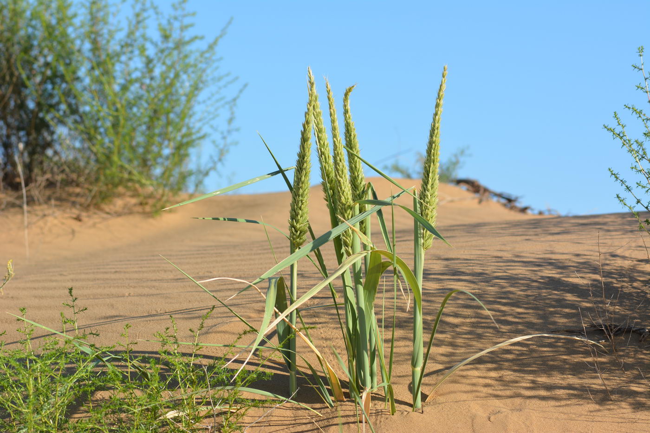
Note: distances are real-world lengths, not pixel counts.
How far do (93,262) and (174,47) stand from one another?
4.25 meters

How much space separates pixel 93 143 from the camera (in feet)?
26.9

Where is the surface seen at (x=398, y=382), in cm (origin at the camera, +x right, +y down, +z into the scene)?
(30, 69, 228)

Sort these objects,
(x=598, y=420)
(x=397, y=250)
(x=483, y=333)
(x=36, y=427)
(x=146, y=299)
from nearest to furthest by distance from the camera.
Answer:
(x=36, y=427) < (x=598, y=420) < (x=483, y=333) < (x=146, y=299) < (x=397, y=250)

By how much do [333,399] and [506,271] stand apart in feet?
5.51

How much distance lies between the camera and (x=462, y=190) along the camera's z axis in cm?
1021

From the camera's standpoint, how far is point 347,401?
2.12m

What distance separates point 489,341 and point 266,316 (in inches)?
58.0

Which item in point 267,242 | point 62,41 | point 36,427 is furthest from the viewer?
point 62,41

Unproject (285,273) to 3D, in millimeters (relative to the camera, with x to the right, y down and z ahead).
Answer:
(-262, 381, 3668)

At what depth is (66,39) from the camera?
802 centimetres

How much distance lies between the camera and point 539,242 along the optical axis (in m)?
4.17

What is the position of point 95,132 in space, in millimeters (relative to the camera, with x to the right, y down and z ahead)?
(-3365, -1234, 8078)

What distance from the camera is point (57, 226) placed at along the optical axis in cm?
795

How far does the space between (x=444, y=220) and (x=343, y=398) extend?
6.00 meters

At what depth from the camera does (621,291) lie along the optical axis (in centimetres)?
298

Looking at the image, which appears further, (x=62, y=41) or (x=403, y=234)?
(x=62, y=41)

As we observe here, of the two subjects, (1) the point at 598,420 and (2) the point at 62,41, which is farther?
(2) the point at 62,41

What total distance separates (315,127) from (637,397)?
1.71 meters

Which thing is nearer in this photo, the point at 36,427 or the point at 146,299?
the point at 36,427

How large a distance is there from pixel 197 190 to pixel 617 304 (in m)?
7.39

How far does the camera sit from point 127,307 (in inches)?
128

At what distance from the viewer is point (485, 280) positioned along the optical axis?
3.20 meters
